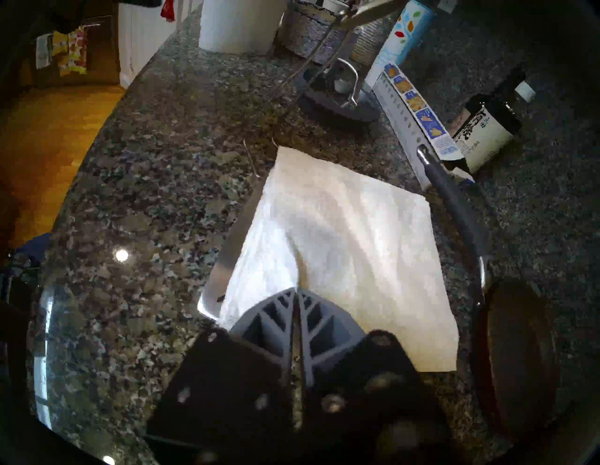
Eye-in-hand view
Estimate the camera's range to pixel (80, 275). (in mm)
140 mm.

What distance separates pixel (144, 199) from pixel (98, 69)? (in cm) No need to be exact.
207 cm.

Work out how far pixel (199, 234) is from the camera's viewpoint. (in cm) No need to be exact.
19 cm.

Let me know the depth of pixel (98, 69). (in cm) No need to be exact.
127 cm.

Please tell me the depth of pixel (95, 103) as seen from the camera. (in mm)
1272 mm.

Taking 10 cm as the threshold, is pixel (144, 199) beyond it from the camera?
Yes.

